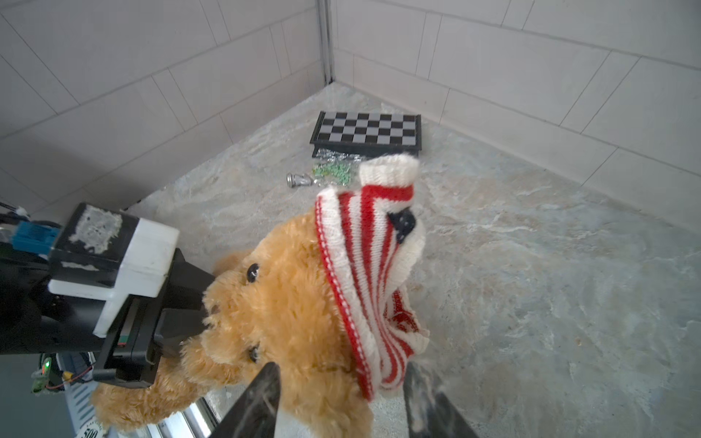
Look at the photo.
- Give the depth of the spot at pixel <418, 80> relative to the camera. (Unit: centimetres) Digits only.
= 63.1
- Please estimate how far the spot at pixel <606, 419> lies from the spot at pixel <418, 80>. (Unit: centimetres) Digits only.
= 67.9
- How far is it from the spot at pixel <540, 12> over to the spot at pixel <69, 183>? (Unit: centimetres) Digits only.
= 93.5
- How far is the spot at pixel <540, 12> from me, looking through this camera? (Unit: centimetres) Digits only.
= 42.0
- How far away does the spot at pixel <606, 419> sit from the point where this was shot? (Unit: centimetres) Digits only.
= 29.7
